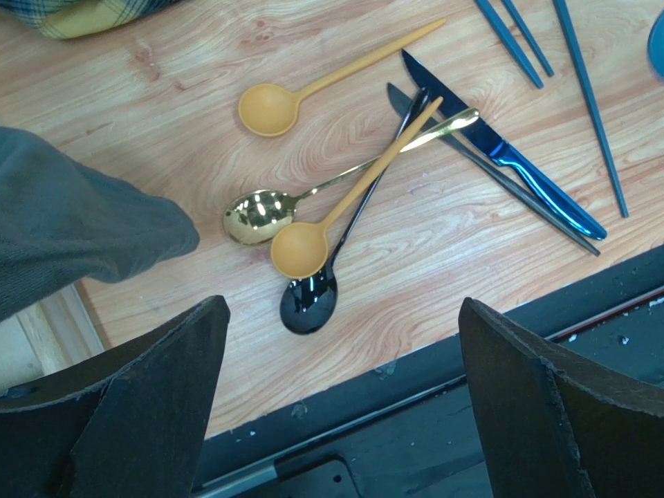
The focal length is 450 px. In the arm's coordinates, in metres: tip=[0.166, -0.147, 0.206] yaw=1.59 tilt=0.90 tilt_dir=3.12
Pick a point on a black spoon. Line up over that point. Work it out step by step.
Black spoon: at (310, 301)
Spot straight below the gripper: (332, 285)
Offset right in the picture ≈ -0.016 m
Offset up in the picture ≈ -0.011 m
Picture right, in the arm's axes = (cos(yaw), sin(yaw)) = (cos(1.59), sin(1.59)) = (-0.019, 1.000)
Picture up, in the arm's axes = (-sin(yaw), cos(yaw)) = (-1.000, -0.019)
Move = offset right · picture right + offset up · picture up = -0.016 · (-0.019, 1.000) + (-0.011) · (-1.000, -0.019) = (0.011, -0.016) m
Target = tip + move = (0.166, -0.147) + (0.011, -0.016) = (0.177, -0.163) m
Distance to move = √(0.011² + (-0.016)²) = 0.019 m
Lined up to begin with (within 0.02 m)? 0.019 < 0.02, so yes
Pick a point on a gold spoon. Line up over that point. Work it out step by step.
Gold spoon: at (256, 215)
Spot straight below the gripper: (332, 285)
Offset right in the picture ≈ -0.054 m
Offset up in the picture ≈ 0.050 m
Picture right, in the arm's axes = (cos(yaw), sin(yaw)) = (cos(1.59), sin(1.59)) = (-0.019, 1.000)
Picture up, in the arm's axes = (-sin(yaw), cos(yaw)) = (-1.000, -0.019)
Move = offset right · picture right + offset up · picture up = -0.054 · (-0.019, 1.000) + 0.050 · (-1.000, -0.019) = (-0.049, -0.055) m
Target = tip + move = (0.166, -0.147) + (-0.049, -0.055) = (0.117, -0.202) m
Distance to move = √((-0.049)² + (-0.055)²) = 0.074 m
Lined up to begin with (within 0.02 m)? 0.074 ≥ 0.02, so no
